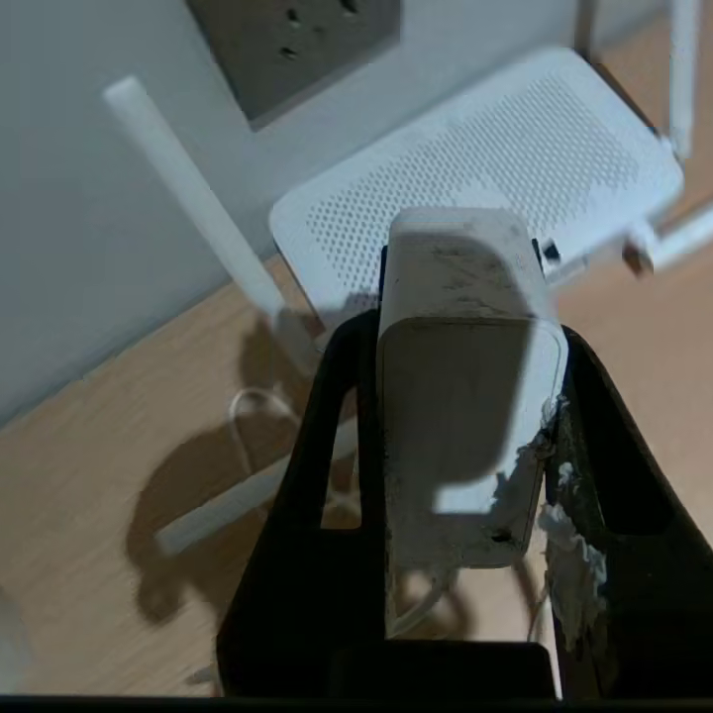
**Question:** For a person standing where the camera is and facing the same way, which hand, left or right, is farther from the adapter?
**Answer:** Left.

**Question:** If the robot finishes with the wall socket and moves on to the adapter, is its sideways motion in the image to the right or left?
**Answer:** Right.

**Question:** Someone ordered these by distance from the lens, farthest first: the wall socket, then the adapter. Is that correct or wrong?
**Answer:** Correct.

